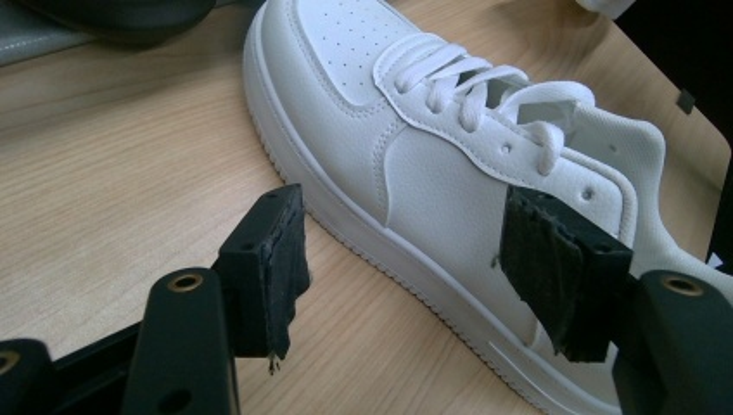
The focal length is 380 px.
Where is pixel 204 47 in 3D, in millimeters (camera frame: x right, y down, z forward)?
(-89, -89, 208)

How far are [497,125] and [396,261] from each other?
2.96 inches

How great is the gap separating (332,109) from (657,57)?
0.541m

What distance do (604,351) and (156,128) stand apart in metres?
0.191

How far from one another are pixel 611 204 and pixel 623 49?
44.4 centimetres

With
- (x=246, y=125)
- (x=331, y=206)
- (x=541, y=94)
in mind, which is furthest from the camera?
(x=246, y=125)

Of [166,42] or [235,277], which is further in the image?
[166,42]

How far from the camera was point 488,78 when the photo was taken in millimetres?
158

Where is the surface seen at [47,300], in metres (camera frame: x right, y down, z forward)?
(-0.114, 0.033, 0.133)

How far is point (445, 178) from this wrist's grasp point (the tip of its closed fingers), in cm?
4.8

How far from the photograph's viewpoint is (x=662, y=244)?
150 millimetres

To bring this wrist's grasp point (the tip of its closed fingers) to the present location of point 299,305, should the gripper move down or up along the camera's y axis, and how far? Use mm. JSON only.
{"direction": "down", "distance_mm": 38}

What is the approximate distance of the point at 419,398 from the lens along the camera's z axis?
0.171 metres

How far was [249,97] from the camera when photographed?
189 millimetres

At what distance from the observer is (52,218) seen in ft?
0.473

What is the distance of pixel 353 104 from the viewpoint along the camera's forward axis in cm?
15.9

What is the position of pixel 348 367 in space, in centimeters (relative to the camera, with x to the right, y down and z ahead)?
(-0.7, 7.1, 16.4)

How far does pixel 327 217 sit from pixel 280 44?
0.082m

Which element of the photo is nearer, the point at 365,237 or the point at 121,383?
the point at 121,383

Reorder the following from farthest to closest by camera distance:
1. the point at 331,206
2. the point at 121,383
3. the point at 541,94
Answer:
the point at 331,206
the point at 541,94
the point at 121,383

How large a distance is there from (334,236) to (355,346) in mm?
53

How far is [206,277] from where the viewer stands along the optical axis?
69 mm

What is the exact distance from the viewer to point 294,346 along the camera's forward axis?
159mm

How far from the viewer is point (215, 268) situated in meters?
0.073

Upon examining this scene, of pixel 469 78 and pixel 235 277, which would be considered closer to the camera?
pixel 235 277

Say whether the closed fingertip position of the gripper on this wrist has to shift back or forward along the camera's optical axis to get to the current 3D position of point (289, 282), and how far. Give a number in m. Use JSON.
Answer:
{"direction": "back", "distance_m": 0.025}

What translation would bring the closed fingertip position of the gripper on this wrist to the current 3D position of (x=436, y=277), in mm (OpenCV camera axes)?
(22, 25, 56)
